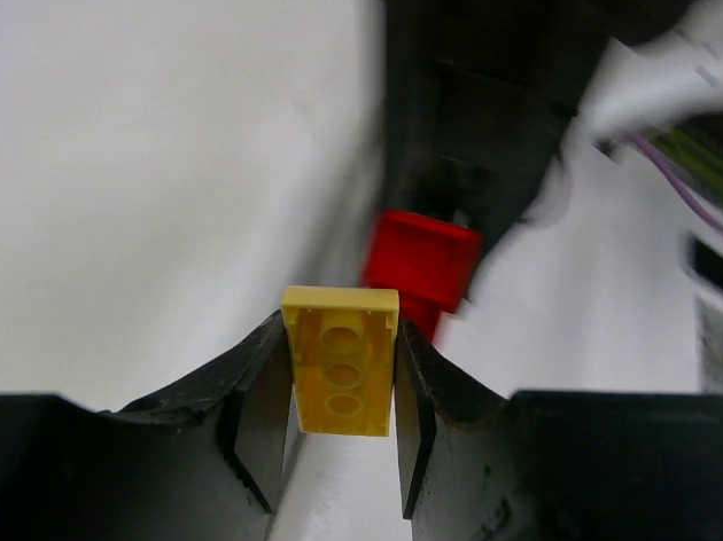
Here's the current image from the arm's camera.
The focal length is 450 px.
| further back: the spot at (474, 203) or the yellow brick at (341, 360) | the spot at (474, 203) |
| camera range to the spot at (410, 216) | 16.3 centimetres |
| camera-nearest of the spot at (334, 523) and the spot at (324, 112) | the spot at (334, 523) |
| point-to-point distance the yellow brick at (341, 360)–the spot at (204, 219) | 32.1 centimetres |
| depth at the spot at (191, 37) | 46.7 centimetres |
| the spot at (522, 357) observed depth | 51.2 centimetres |
